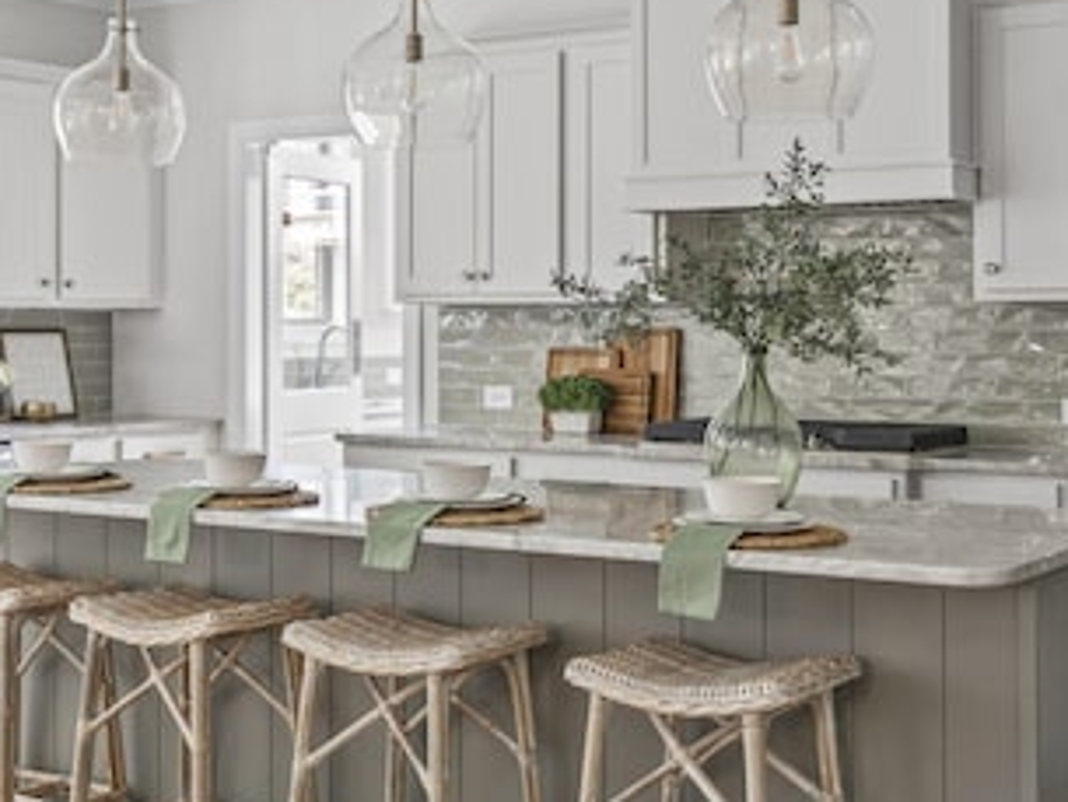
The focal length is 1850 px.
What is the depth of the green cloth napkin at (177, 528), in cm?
391.2
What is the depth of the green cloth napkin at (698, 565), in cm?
322.5
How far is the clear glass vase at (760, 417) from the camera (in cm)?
357.2
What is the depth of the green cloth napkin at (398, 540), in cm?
354.7
